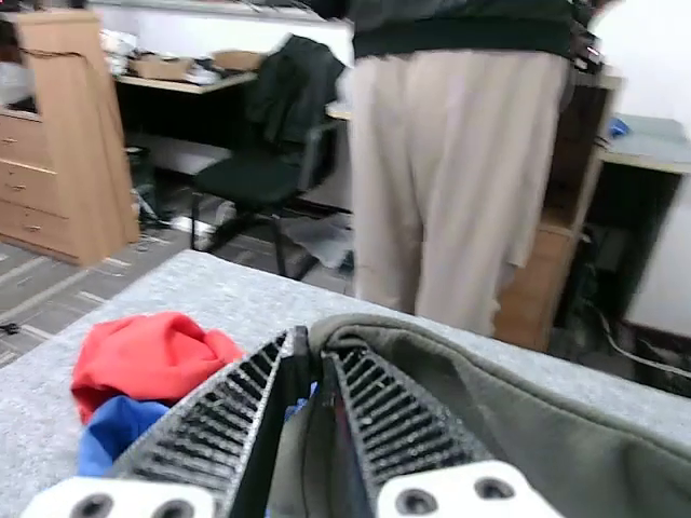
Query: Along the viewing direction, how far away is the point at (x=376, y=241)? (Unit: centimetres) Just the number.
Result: 92.9
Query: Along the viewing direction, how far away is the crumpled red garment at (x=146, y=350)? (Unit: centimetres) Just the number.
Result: 44.2
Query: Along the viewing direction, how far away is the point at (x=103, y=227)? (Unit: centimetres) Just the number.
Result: 203.2
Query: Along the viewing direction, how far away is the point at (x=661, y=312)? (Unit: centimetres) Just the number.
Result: 150.3
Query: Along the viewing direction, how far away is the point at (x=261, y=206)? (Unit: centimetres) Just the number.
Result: 160.3
